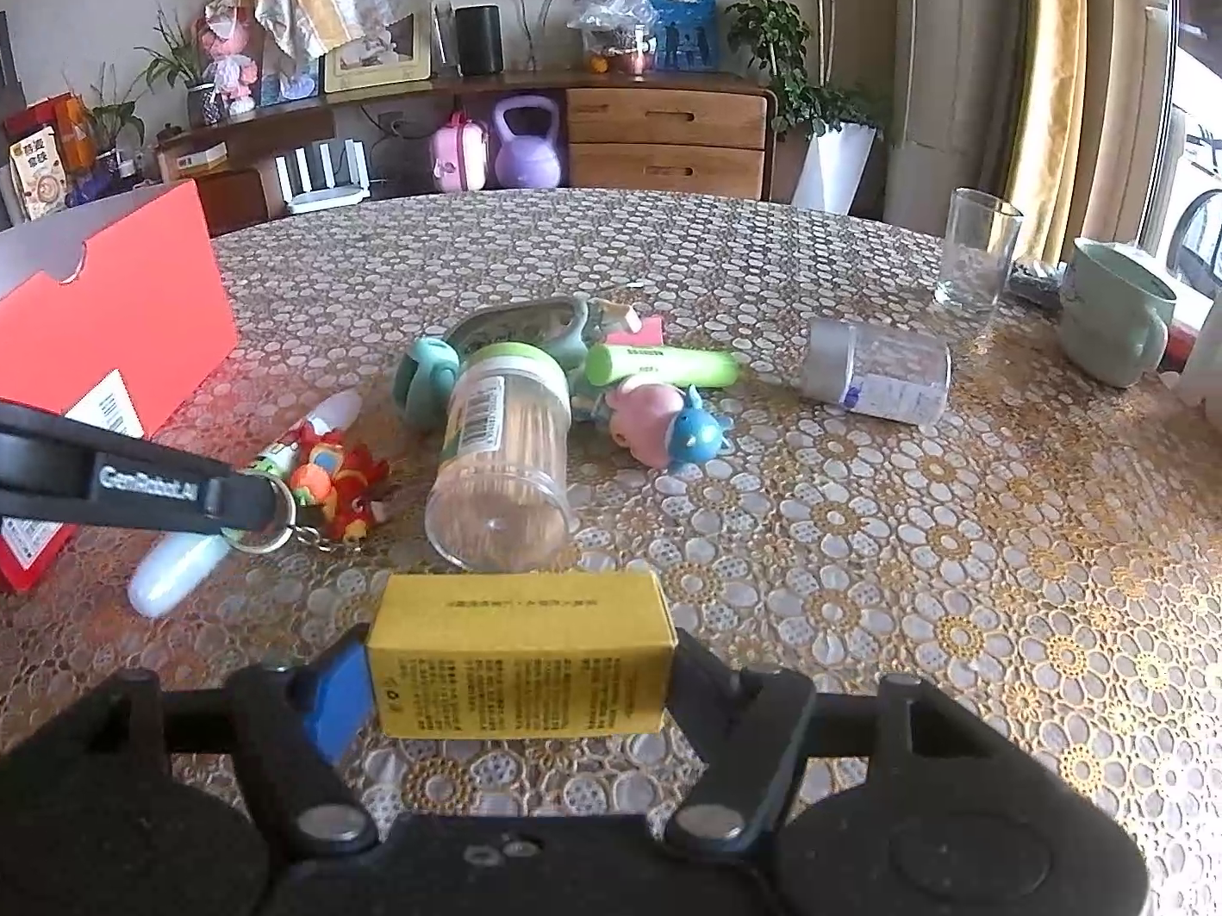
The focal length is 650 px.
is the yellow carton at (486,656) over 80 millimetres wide no
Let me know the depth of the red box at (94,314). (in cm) 23.8 centimetres
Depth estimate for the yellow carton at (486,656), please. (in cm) 11.4 centimetres
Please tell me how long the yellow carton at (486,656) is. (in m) 0.056 metres
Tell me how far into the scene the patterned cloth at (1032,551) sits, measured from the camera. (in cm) 19.9 centimetres
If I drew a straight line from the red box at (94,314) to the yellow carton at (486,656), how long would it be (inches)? 9.9 inches
